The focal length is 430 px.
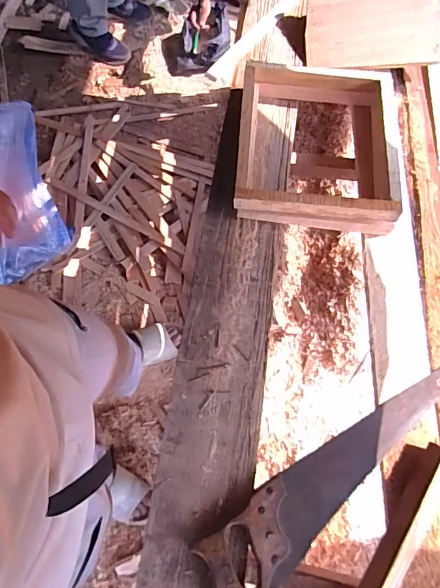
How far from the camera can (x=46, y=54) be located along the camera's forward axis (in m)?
1.66

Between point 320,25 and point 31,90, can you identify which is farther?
point 31,90

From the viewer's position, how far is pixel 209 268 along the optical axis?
798 mm

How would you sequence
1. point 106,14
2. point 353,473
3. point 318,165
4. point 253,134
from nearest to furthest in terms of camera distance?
point 353,473
point 253,134
point 318,165
point 106,14

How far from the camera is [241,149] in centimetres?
79.9

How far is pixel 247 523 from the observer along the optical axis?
0.66 meters

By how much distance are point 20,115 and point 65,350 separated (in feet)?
3.71

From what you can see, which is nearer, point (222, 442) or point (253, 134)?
point (222, 442)

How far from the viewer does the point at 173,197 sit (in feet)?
4.99

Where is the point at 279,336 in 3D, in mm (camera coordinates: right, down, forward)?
(165, 115, 1223)

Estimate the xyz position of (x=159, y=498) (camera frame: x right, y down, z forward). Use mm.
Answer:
(-92, 311, 680)

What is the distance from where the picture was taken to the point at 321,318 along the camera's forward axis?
117.9 cm

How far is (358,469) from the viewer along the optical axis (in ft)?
2.30

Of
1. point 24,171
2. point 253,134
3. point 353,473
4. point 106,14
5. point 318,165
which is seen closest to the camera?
point 353,473

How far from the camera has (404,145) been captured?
89.6cm

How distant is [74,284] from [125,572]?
830 mm

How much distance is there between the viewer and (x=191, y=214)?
150.8 centimetres

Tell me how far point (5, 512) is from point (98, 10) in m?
1.81

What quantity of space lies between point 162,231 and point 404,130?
0.85m

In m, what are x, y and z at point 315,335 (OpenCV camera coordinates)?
(0.256, 0.109, 1.182)

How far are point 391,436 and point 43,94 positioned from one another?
5.580 ft

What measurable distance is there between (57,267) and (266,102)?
2.895ft

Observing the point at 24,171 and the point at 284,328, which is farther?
the point at 24,171
